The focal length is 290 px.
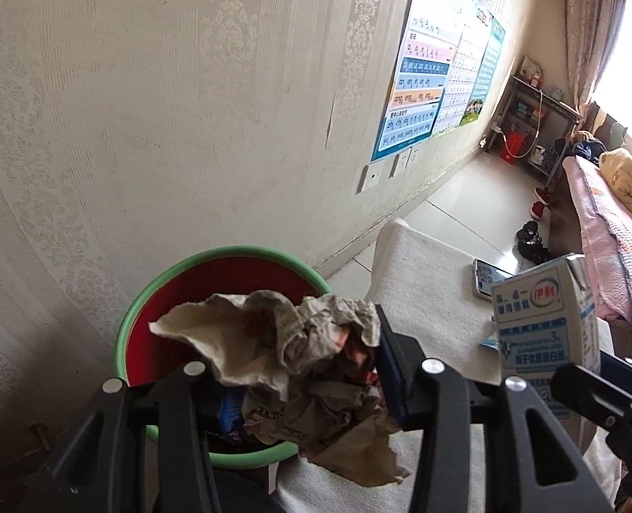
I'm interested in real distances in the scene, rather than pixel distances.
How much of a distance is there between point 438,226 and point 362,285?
20.30 inches

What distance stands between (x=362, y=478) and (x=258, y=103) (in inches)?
16.21

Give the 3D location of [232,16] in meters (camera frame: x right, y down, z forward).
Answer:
(-0.096, -0.273, 0.233)

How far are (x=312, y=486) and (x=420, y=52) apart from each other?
830mm

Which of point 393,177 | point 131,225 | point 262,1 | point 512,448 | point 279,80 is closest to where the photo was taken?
point 512,448

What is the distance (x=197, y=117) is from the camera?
0.301 meters

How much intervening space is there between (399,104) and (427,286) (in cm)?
49.2

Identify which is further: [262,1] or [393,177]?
[393,177]

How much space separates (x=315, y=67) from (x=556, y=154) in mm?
2441

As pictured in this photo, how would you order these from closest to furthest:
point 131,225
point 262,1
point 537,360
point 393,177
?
1. point 537,360
2. point 262,1
3. point 131,225
4. point 393,177

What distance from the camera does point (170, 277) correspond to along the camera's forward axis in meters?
0.309

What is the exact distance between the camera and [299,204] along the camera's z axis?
59.0cm

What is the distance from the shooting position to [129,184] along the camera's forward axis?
0.285 m

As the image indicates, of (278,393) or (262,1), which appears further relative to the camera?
(262,1)

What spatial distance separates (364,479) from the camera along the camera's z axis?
76 millimetres

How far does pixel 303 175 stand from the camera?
1.761 ft

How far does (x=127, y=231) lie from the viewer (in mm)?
320

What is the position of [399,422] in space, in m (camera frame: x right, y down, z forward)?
(0.023, 0.046, 0.067)

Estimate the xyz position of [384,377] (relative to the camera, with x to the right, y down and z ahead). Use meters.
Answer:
(0.022, 0.039, 0.086)

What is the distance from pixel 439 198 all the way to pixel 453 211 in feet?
0.341

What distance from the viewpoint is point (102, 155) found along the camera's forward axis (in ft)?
0.772

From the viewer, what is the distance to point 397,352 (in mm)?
87

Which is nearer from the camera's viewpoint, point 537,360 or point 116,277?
point 537,360
